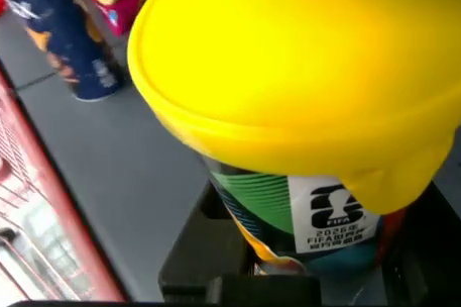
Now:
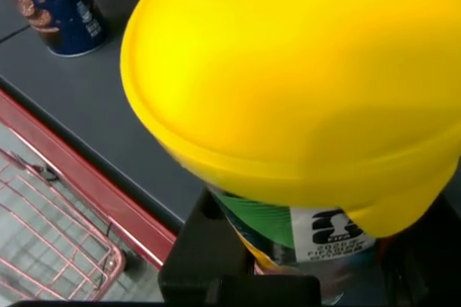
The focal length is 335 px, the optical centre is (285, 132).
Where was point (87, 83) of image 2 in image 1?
[92, 127]
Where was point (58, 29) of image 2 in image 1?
[78, 81]
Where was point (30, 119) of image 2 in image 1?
[40, 153]
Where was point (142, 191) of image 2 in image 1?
[102, 237]
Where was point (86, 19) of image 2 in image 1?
[101, 74]
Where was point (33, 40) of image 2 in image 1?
[64, 83]
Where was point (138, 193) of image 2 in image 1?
[99, 238]
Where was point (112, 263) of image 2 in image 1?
hidden
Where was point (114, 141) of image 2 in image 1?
[95, 186]
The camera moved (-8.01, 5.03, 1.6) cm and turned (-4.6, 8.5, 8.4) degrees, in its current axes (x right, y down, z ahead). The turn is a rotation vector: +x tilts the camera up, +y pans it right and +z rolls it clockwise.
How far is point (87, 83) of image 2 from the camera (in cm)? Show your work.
Match in image 1: (92, 127)
Lens distortion: small
With the camera's turn undone = (92, 127) rotated by (4.6, -8.5, -8.4) degrees = (18, 133)
Disparity in x = 18 - 87 = -69 px
Pixels from centre = 18 - 285 = -267 px
Depth = (focal length * move right - pixels from centre * move ahead) / disparity = (335 * (-8.01) - (-267) * 1.6) / (-69) = (-2683.35 - (-427.2)) / (-69) = -2256.15 / (-69) = 32.7 cm
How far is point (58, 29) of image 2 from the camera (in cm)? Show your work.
Match in image 1: (78, 81)
Lens distortion: small
With the camera's turn undone = (78, 81) rotated by (4.6, -8.5, -8.4) degrees = (-10, 85)
Disparity in x = -10 - 58 = -68 px
Pixels from centre = -10 - 285 = -295 px
Depth = (focal length * move right - pixels from centre * move ahead) / disparity = (335 * (-8.01) - (-295) * 1.6) / (-68) = (-2683.35 - (-472)) / (-68) = -2211.35 / (-68) = 32.5 cm
